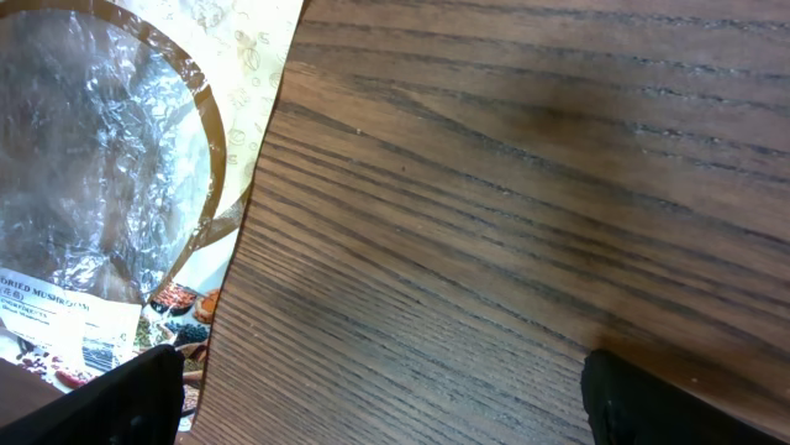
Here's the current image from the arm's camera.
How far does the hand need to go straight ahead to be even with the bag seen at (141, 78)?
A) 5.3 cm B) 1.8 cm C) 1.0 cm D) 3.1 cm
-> A
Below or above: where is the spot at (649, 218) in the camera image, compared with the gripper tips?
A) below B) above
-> B
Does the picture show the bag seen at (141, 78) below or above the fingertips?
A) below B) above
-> B
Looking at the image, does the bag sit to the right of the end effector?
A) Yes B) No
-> B
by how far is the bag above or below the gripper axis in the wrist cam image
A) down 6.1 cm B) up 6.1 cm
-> B
